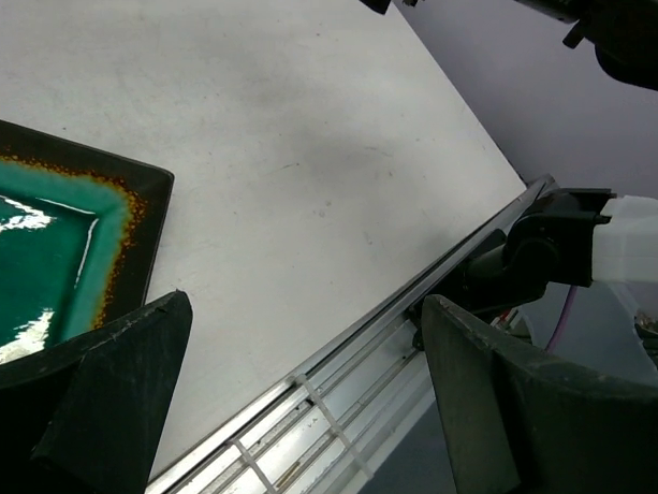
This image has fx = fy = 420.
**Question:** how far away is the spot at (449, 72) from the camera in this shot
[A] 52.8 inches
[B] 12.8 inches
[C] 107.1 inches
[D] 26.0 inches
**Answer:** D

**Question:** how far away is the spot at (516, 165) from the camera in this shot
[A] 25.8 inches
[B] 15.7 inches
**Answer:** A

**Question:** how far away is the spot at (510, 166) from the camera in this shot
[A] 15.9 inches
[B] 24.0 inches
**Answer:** B

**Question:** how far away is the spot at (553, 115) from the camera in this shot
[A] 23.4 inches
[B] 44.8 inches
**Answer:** A

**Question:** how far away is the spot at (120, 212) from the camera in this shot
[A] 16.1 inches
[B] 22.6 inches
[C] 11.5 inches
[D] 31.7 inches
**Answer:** C

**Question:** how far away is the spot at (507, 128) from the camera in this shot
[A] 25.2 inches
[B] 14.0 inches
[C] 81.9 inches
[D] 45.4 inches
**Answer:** A

